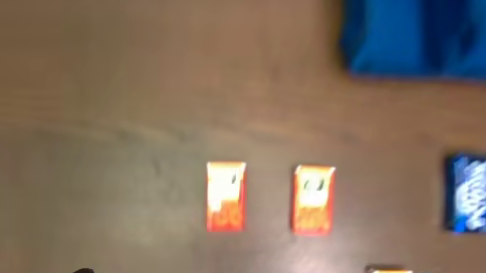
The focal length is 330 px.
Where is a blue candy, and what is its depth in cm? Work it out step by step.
Position in the image: (470, 193)
Edges: (469, 152), (469, 232)
Size in the image = 232 − 152 = 80 px
Physical size ≈ 7.7 cm
Distance = focal length × physical size / size in the image = 330 × 7.7 / 80 = 31.8 cm
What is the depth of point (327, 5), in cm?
33.8
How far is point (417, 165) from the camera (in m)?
0.331
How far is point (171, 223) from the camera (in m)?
0.317
